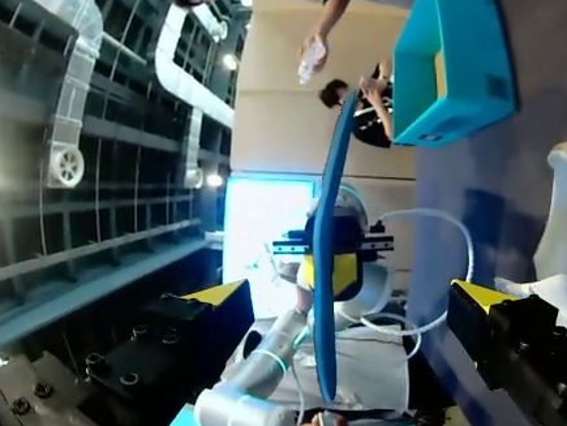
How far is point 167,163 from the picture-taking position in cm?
544.8

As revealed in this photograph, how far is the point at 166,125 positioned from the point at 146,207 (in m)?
1.682

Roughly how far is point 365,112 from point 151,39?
3.938 m

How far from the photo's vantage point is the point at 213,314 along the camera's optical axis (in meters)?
0.090

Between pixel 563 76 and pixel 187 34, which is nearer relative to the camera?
pixel 563 76

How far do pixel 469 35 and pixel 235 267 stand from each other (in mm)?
1943

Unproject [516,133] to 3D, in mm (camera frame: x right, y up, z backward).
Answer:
(373, 125, -313)

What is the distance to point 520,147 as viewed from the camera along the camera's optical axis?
0.306 m

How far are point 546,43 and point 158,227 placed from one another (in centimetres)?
621.6

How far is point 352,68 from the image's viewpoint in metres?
1.888

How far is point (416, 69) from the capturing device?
654 millimetres

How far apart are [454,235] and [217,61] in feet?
20.321

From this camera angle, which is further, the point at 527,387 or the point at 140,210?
the point at 140,210

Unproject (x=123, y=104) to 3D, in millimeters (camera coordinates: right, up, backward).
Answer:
(-2877, 1685, -3884)

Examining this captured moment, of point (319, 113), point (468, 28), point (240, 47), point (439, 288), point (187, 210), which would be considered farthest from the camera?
point (187, 210)

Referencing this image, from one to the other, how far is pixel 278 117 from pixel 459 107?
1824 millimetres

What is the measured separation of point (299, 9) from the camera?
1.897 meters

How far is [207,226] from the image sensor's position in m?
6.244

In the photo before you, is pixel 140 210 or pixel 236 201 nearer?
pixel 236 201

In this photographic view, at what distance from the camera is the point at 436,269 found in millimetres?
687

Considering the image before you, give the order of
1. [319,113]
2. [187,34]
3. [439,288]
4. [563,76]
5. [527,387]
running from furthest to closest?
1. [187,34]
2. [319,113]
3. [439,288]
4. [563,76]
5. [527,387]

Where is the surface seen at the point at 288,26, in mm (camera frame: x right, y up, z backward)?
(-41, 1544, -1932)

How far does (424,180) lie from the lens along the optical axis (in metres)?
0.798
